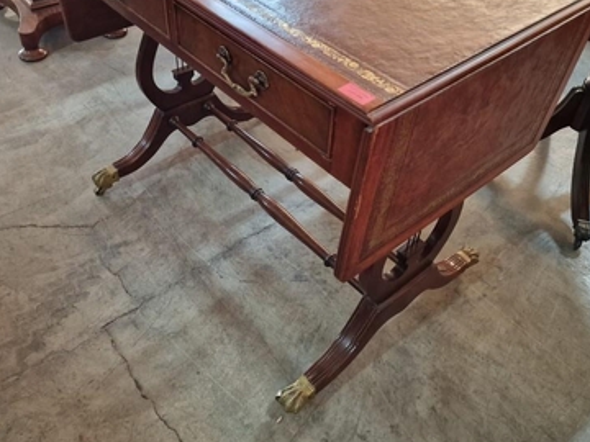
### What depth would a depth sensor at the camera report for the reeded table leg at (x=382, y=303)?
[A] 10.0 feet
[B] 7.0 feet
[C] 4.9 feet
C

